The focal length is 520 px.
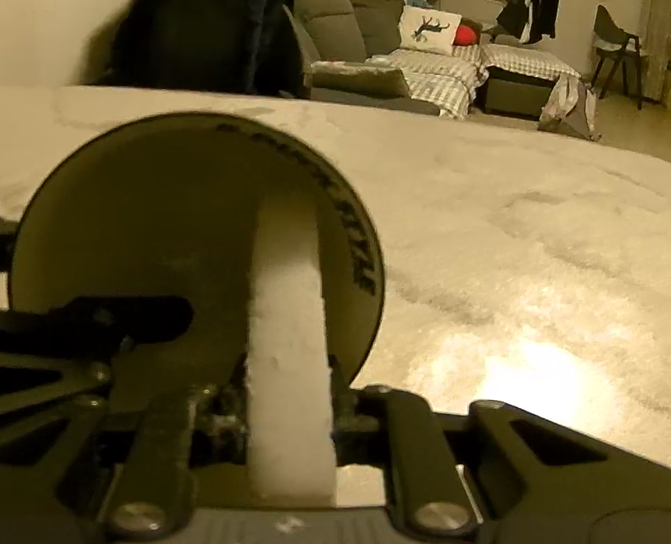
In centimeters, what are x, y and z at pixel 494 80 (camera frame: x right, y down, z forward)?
(106.4, -123.8, 311.9)

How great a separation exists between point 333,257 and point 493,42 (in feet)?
13.668

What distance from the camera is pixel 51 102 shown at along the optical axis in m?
0.580

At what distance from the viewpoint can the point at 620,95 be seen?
4309 mm

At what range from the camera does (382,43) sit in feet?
9.134

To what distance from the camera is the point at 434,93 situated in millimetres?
2103

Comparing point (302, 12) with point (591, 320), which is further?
point (302, 12)

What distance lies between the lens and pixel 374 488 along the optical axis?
179 mm

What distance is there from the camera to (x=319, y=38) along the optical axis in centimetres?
212.5

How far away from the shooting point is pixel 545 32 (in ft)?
11.934

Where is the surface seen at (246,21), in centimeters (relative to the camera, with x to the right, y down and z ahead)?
(-19.5, -56.9, 106.3)

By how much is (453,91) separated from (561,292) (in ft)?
6.993

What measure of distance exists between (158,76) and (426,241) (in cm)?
103.8

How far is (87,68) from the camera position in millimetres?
1193

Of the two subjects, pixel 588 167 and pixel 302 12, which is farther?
pixel 302 12

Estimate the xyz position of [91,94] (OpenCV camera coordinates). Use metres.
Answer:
(-0.326, -0.238, 0.610)

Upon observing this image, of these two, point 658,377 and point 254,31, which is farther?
point 254,31

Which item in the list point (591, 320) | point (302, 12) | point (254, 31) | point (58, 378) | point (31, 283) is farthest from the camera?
point (302, 12)

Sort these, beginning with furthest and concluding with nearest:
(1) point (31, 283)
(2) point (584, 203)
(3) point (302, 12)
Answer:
(3) point (302, 12)
(2) point (584, 203)
(1) point (31, 283)

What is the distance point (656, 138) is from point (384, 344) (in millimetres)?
4095

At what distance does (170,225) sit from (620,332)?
232mm

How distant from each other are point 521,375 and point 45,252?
0.656 ft

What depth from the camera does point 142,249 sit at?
0.150 m
